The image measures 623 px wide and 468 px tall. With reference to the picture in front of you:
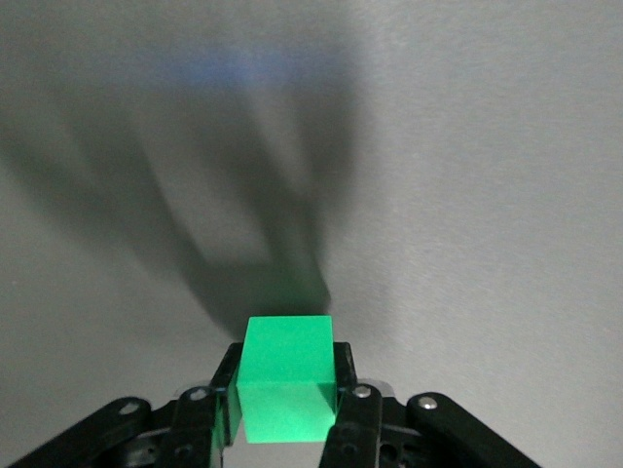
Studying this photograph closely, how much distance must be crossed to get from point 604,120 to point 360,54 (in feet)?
0.28

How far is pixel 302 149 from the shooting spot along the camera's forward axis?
0.13 meters

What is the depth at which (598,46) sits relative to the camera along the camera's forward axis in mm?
115

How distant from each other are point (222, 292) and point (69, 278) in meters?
0.06

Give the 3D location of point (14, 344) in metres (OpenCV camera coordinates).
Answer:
(-0.134, 0.048, 0.167)

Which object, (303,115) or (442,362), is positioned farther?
(442,362)

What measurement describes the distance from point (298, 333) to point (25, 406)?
149 mm

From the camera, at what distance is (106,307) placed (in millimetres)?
159

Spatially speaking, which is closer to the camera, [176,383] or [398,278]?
[398,278]

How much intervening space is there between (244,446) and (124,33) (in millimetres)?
204

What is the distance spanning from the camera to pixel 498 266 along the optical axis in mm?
156

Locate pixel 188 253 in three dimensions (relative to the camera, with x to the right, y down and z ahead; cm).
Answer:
(-4.9, 0.6, 14.8)

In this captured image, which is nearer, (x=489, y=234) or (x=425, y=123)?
(x=425, y=123)

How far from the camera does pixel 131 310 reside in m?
0.16

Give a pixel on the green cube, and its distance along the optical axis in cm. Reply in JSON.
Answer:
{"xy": [286, 375], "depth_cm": 13.5}

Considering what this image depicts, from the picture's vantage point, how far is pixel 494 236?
0.487ft

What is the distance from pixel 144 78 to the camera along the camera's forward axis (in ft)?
0.38

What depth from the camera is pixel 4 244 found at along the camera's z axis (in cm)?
14.2
